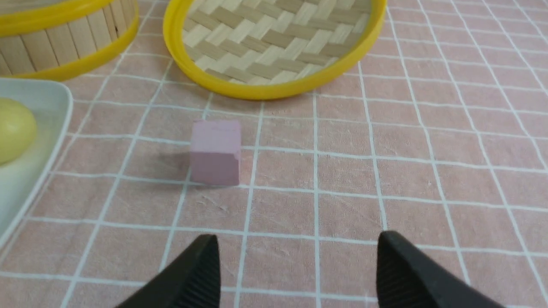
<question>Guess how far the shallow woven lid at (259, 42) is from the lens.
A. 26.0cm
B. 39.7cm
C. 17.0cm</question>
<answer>B. 39.7cm</answer>
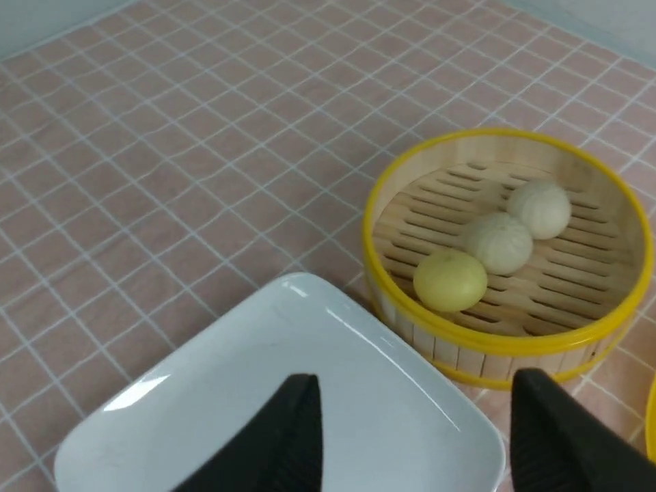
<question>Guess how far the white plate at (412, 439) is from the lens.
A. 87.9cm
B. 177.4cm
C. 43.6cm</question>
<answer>C. 43.6cm</answer>
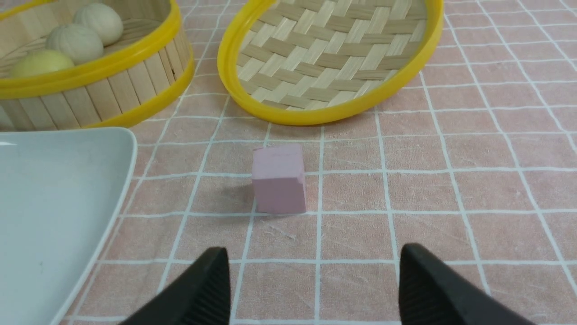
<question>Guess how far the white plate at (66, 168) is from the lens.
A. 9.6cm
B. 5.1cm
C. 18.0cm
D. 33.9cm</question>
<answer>D. 33.9cm</answer>
